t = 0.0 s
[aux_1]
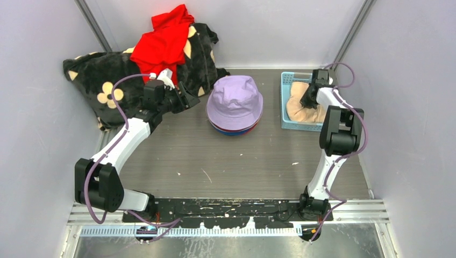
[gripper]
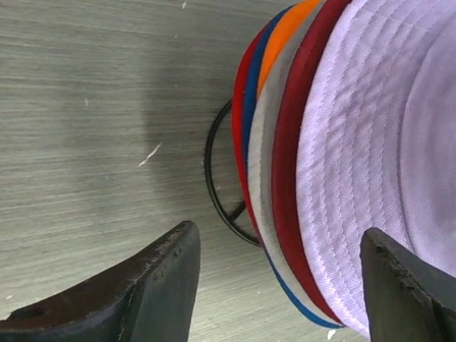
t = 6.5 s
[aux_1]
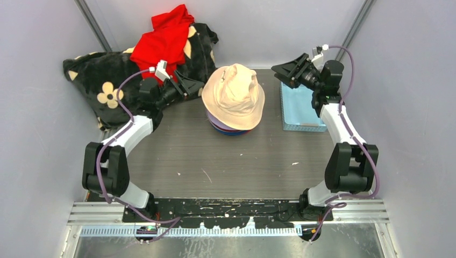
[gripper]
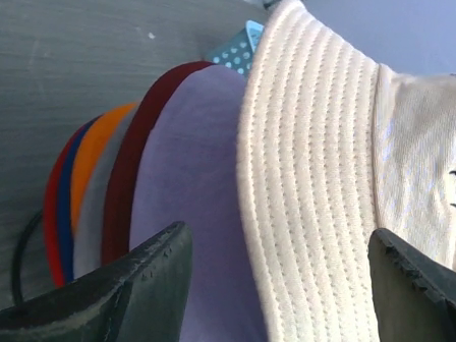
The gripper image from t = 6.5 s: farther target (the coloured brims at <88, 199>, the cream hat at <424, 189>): the coloured brims
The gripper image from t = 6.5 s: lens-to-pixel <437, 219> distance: 7.0 inches
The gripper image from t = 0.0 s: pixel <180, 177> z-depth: 13.5 inches
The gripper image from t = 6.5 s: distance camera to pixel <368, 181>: 7.0 inches
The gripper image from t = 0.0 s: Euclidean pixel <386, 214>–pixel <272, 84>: 3.5 inches
